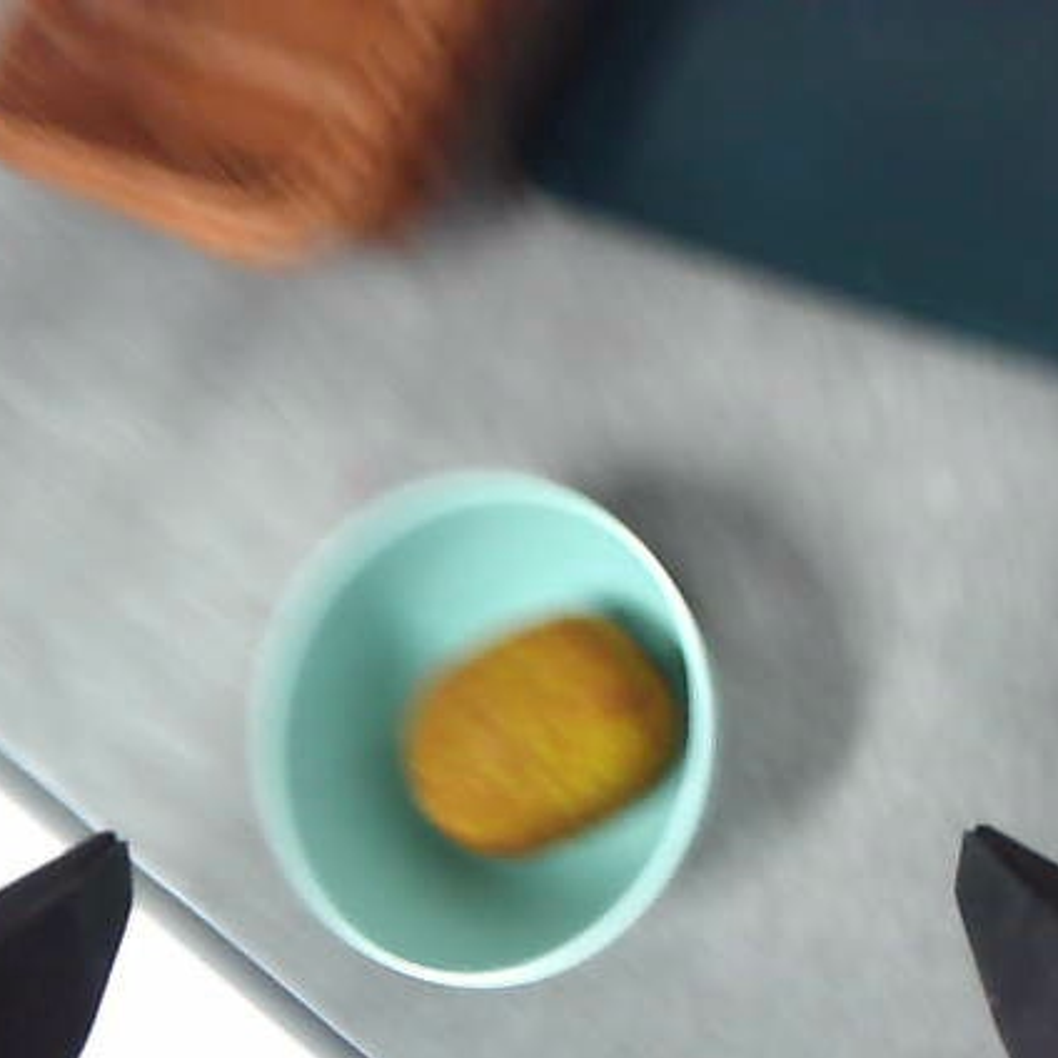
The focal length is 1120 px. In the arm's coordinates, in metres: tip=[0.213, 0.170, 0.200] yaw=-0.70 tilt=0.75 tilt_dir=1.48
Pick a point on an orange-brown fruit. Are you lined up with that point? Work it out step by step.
Orange-brown fruit: at (555, 724)
Spot straight below the gripper: (882, 863)
Error right in the image ≈ -0.065 m
Error up in the image ≈ 0.031 m
Image right, in the arm's axes = (cos(yaw), sin(yaw)) = (cos(-0.70), sin(-0.70)) = (0.765, -0.644)
Image up, in the arm's axes = (-sin(yaw), cos(yaw)) = (0.644, 0.765)
Move = error right · image right + error up · image up = -0.065 · (0.765, -0.644) + 0.031 · (0.644, 0.765) = (-0.030, 0.066) m
Goal = tip + move = (0.213, 0.170) + (-0.030, 0.066) = (0.183, 0.236) m
Length of the move = √((-0.030)² + 0.066²) = 0.072 m
Lined up (within 0.02 m)? 0.072 ≥ 0.02, so no
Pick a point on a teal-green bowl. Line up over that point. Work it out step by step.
Teal-green bowl: at (460, 560)
Spot straight below the gripper: (882, 863)
Error right in the image ≈ -0.098 m
Error up in the image ≈ 0.077 m
Image right, in the arm's axes = (cos(yaw), sin(yaw)) = (cos(-0.70), sin(-0.70)) = (0.765, -0.644)
Image up, in the arm's axes = (-sin(yaw), cos(yaw)) = (0.644, 0.765)
Move = error right · image right + error up · image up = -0.098 · (0.765, -0.644) + 0.077 · (0.644, 0.765) = (-0.025, 0.122) m
Goal = tip + move = (0.213, 0.170) + (-0.025, 0.122) = (0.188, 0.292) m
Length of the move = √((-0.025)² + 0.122²) = 0.125 m
Lined up to begin with (within 0.02 m)? 0.125 ≥ 0.02, so no
